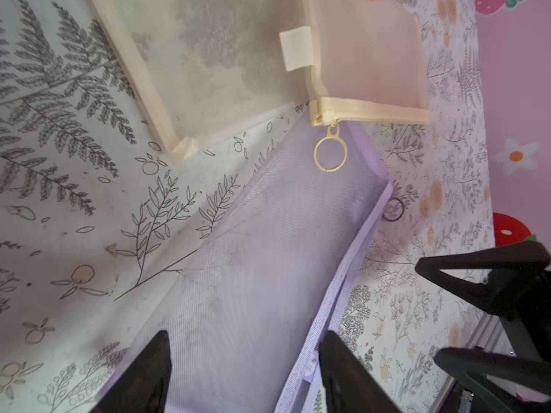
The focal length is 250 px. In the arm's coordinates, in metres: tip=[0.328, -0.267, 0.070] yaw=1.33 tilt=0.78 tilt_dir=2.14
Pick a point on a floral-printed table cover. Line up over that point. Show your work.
Floral-printed table cover: pixel (55, 224)
Going straight down, the gripper lands at: (194, 298)
Gap right in the picture ~ -0.065 m
Gap up in the picture ~ 0.041 m
Picture right, in the arm's axes = (cos(yaw), sin(yaw)) = (cos(1.33), sin(1.33)) = (0.238, 0.971)
Picture up, in the arm's axes = (-sin(yaw), cos(yaw)) = (-0.971, 0.238)
Move = gap right * picture right + gap up * picture up = -0.065 * (0.238, 0.971) + 0.041 * (-0.971, 0.238) = (-0.055, -0.053) m
Goal = tip + move = (0.328, -0.267) + (-0.055, -0.053) = (0.273, -0.320) m
Length of the move = sqrt((-0.055)**2 + (-0.053)**2) = 0.076 m
Already lined up (within 0.02 m)? 0.076 >= 0.02, so no
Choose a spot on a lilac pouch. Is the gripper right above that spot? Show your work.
Lilac pouch: pixel (254, 300)
Going straight down, the gripper lands at: (194, 298)
Gap right in the picture ~ 0.041 m
Gap up in the picture ~ -0.008 m
Picture right, in the arm's axes = (cos(yaw), sin(yaw)) = (cos(1.33), sin(1.33)) = (0.238, 0.971)
Picture up, in the arm's axes = (-sin(yaw), cos(yaw)) = (-0.971, 0.238)
Move = gap right * picture right + gap up * picture up = 0.041 * (0.238, 0.971) + (-0.008) * (-0.971, 0.238) = (0.018, 0.038) m
Goal = tip + move = (0.328, -0.267) + (0.018, 0.038) = (0.346, -0.229) m
Length of the move = sqrt(0.018**2 + 0.038**2) = 0.042 m
Lined up (within 0.02 m)? 0.042 >= 0.02, so no
